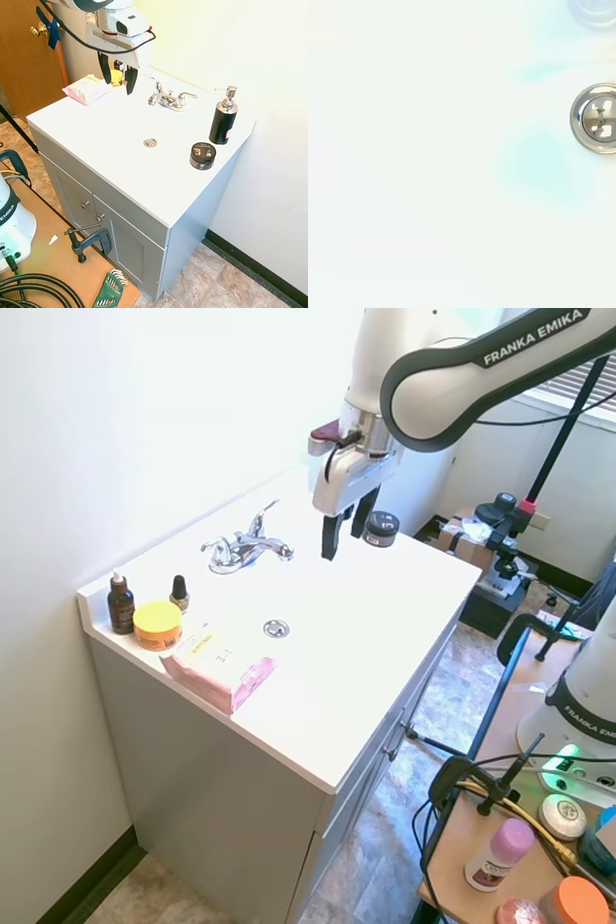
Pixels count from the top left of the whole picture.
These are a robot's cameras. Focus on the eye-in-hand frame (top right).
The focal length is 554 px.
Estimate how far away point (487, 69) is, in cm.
50.7
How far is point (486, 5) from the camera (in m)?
0.513
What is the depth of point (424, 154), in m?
0.502
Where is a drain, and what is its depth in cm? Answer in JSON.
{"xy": [606, 119], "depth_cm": 48.9}
